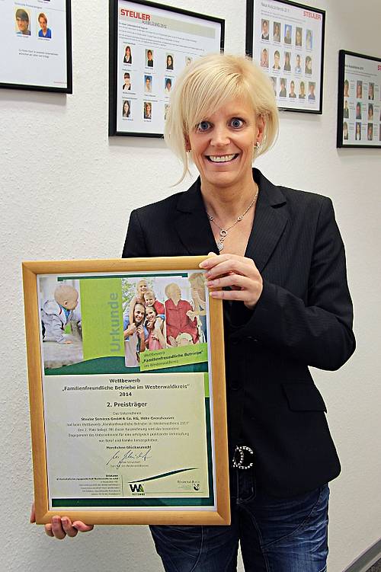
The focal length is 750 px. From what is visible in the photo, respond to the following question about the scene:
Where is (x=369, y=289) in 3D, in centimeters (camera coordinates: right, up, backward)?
(74, -2, -309)

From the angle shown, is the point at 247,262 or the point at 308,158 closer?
the point at 247,262

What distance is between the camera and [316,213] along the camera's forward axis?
1574 mm

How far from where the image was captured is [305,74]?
266 centimetres

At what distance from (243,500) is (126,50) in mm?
1180

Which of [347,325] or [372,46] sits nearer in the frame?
[347,325]

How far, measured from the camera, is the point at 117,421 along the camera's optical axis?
145 cm

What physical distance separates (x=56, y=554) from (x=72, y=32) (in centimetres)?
132

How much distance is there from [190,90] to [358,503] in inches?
87.3

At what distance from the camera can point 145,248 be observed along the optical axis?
62.8 inches

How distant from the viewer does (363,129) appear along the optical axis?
9.77 ft

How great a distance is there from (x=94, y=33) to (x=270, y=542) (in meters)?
1.29

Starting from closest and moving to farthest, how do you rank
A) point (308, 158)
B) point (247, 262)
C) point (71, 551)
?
1. point (247, 262)
2. point (71, 551)
3. point (308, 158)

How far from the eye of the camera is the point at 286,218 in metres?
1.56

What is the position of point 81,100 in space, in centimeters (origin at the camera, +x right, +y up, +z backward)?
(-27, 47, -188)

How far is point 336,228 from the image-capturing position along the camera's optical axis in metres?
1.59

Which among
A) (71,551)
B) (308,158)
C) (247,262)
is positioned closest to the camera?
(247,262)

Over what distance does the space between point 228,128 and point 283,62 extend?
1.19 meters

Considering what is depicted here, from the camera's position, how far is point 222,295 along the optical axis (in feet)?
4.53

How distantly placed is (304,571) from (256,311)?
586 mm

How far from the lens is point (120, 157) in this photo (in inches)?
79.3

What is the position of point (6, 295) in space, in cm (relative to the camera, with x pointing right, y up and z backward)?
(-43, -2, -176)

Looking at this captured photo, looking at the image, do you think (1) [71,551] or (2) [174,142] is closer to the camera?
(2) [174,142]
